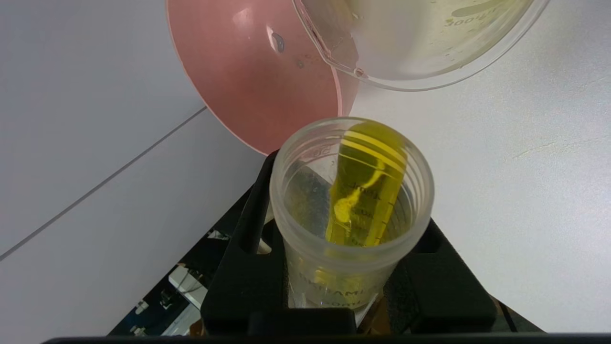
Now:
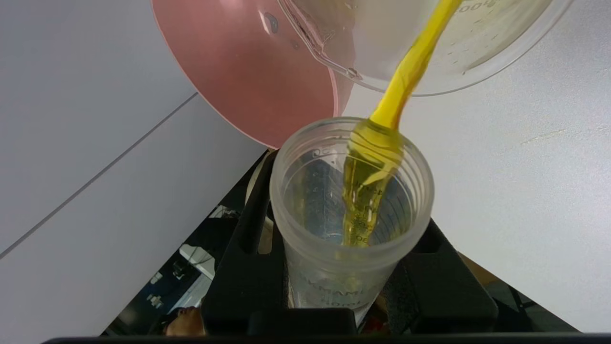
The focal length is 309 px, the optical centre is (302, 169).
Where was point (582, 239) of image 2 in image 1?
[576, 254]
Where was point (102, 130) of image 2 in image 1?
[107, 140]
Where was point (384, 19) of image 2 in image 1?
[384, 39]
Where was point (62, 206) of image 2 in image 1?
[61, 214]
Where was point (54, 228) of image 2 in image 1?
[49, 237]
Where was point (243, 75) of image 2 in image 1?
[249, 90]
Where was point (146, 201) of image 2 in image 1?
[143, 216]
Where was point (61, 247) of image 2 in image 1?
[54, 258]
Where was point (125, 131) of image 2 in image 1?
[129, 142]
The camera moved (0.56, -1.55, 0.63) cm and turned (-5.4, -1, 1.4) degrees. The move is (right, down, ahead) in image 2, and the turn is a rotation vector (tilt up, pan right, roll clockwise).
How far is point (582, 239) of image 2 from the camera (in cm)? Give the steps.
Same point in image 1: (576, 254)
Lens distortion: small
With the camera's turn undone = (576, 254) rotated by (5.4, 1, -1.4) degrees = (582, 218)
Shift in y = 218 − 239 = -21 px
Pixels from centre = 218 − 169 = 49 px
Depth = (focal length × move down − pixels from centre × move ahead) ÷ shift = (309 × (-1.55) − 49 × 0.63) ÷ (-21) = (-478.95 − 30.87) ÷ (-21) = -509.82 ÷ (-21) = 24.3 cm
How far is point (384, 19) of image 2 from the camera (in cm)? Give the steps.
Same point in image 1: (384, 39)
Lens distortion: small
With the camera's turn undone = (384, 39) rotated by (5.4, 1, -1.4) degrees = (390, 0)
Shift in y = 0 − 19 = -19 px
Pixels from centre = 0 − 169 = -169 px
Depth = (focal length × move down − pixels from centre × move ahead) ÷ shift = (309 × (-1.55) − (-169) × 0.63) ÷ (-19) = (-478.95 − (-106.47)) ÷ (-19) = -372.48 ÷ (-19) = 19.6 cm
